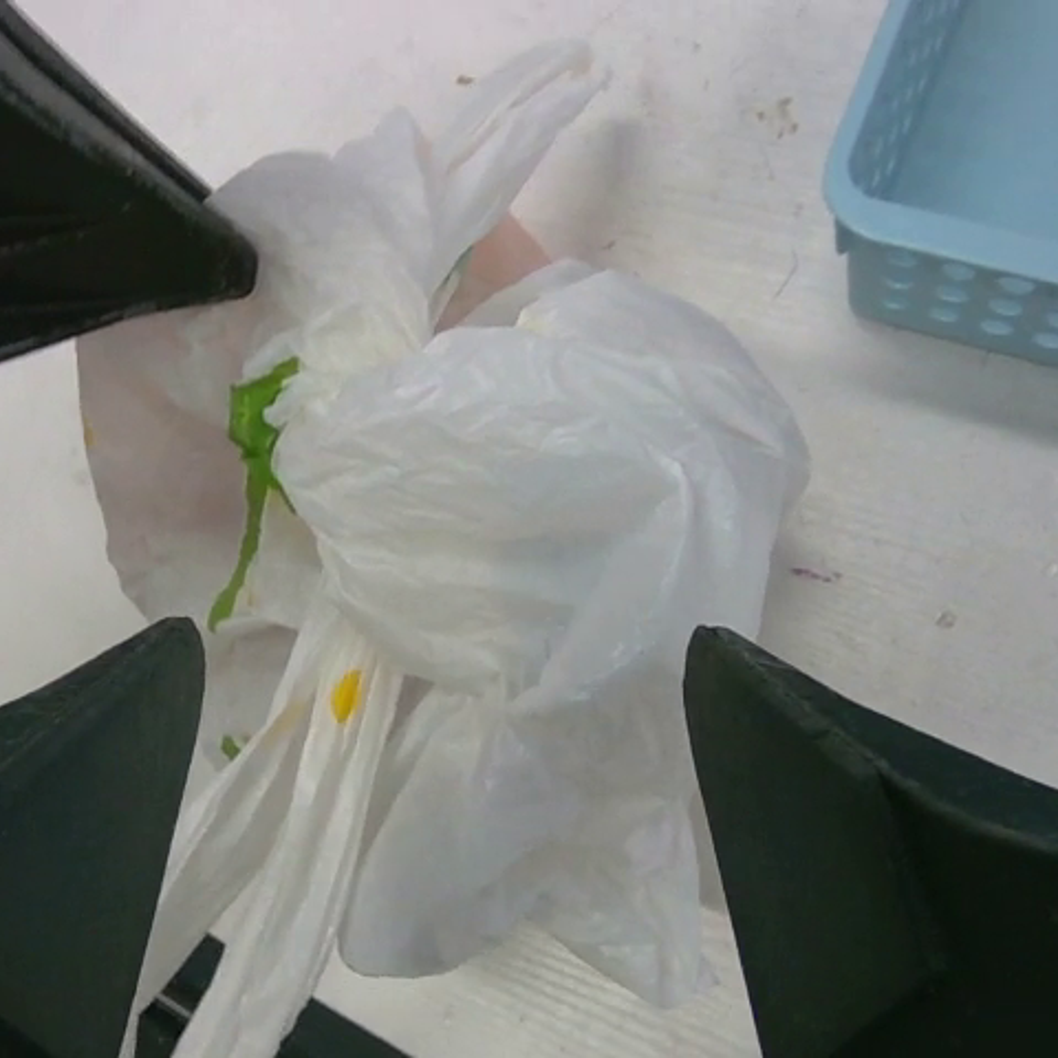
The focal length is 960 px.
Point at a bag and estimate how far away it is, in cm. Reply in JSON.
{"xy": [450, 516], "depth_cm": 17.6}
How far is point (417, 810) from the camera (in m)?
0.194
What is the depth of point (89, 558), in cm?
40.4
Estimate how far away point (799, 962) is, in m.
0.100
